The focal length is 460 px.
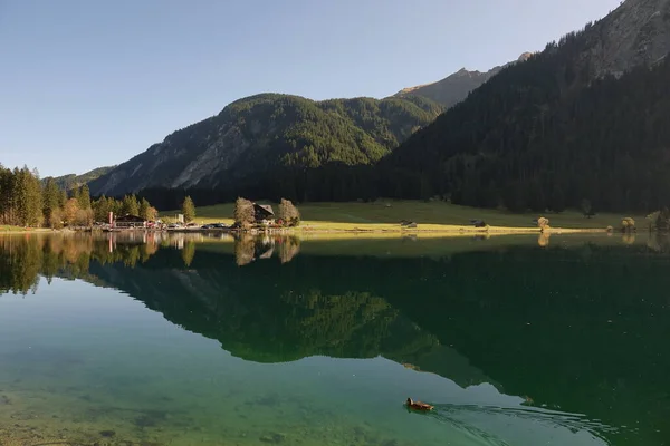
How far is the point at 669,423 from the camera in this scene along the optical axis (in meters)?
13.2

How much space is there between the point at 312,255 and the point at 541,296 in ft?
117

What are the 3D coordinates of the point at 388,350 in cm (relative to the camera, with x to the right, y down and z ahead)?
(238, 573, 2073)

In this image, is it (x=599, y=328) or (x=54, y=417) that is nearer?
(x=54, y=417)

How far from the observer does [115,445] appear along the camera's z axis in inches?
440

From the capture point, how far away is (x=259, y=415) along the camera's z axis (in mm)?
13203

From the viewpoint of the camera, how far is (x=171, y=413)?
1315 centimetres

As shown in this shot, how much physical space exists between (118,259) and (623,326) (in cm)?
5300

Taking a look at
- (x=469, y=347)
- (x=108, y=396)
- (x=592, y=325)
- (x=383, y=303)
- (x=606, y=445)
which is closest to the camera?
(x=606, y=445)

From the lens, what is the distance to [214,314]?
1091 inches

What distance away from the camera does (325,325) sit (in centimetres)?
2512

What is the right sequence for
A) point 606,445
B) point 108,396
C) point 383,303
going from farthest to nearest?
point 383,303, point 108,396, point 606,445

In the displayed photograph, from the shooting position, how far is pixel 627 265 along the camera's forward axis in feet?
169

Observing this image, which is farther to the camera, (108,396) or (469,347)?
(469,347)

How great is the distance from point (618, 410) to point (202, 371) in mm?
13878

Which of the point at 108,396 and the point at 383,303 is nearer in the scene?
the point at 108,396

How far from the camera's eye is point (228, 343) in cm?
2145

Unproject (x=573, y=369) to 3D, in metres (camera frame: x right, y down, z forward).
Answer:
(9.26, 5.70, 17.95)

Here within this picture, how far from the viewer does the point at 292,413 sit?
1345 centimetres

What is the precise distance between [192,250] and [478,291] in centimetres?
5105

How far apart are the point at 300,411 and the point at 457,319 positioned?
15088 mm

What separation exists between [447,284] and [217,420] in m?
28.8

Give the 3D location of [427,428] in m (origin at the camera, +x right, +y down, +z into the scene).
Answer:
(2.50, 5.60, 12.57)
